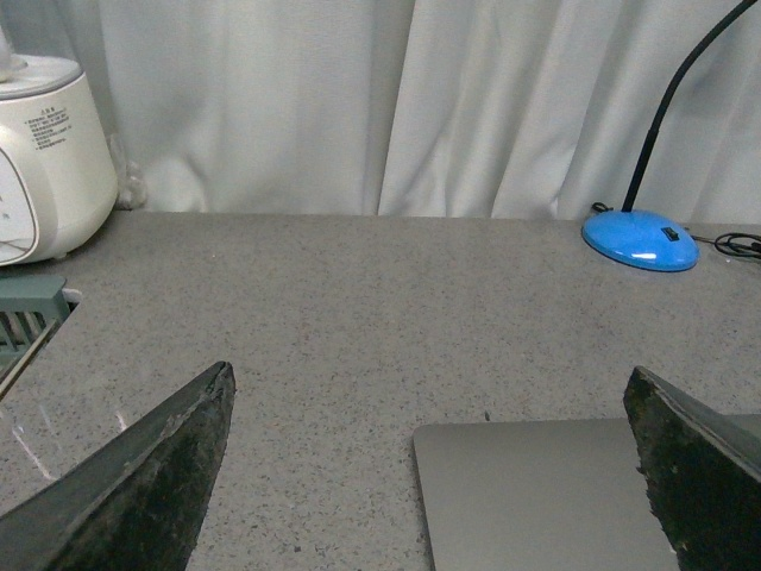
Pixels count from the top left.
Right now, the laptop at (534, 493) is ten inches from the gripper tips.
